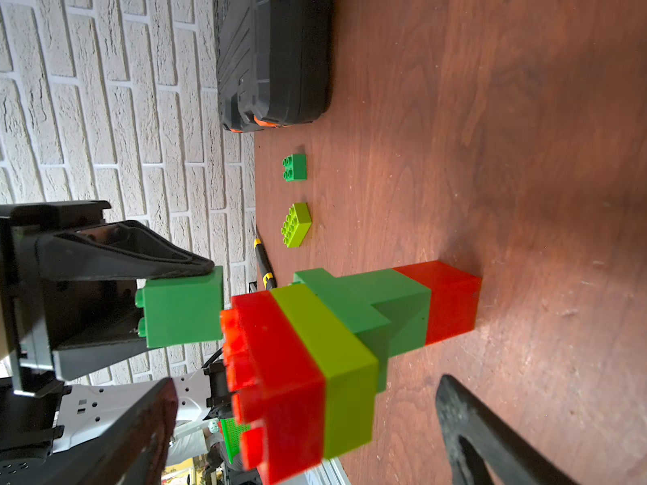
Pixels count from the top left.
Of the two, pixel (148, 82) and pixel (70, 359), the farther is pixel (148, 82).
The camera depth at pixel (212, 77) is 0.61 m.
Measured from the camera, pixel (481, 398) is 0.16 m away.
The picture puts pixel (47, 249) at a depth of 0.14 m.
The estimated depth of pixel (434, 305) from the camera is 0.14 m.
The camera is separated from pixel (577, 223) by 0.12 m.
